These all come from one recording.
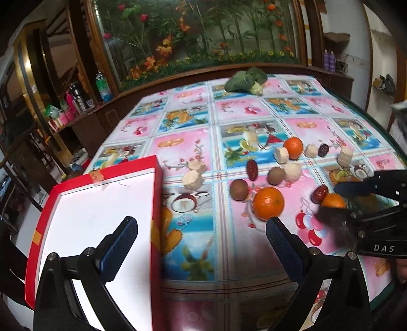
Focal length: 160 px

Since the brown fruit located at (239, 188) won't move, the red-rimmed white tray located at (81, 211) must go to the right in the image to meet it.
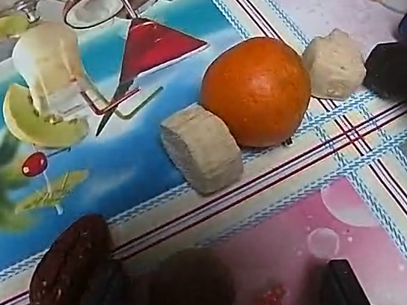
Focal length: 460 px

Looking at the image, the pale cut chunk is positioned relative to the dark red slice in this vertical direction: up.
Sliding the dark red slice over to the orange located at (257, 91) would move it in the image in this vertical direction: up.
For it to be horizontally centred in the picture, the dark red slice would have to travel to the right.
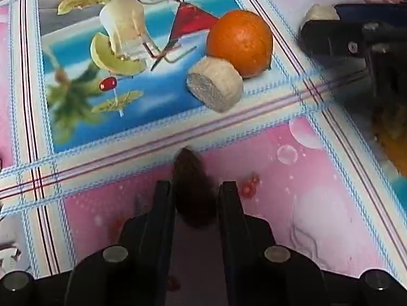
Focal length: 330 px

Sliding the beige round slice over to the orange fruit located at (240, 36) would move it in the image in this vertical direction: up.
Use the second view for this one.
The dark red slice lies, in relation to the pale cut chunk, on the left side of it in the image.
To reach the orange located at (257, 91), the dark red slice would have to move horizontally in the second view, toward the right.
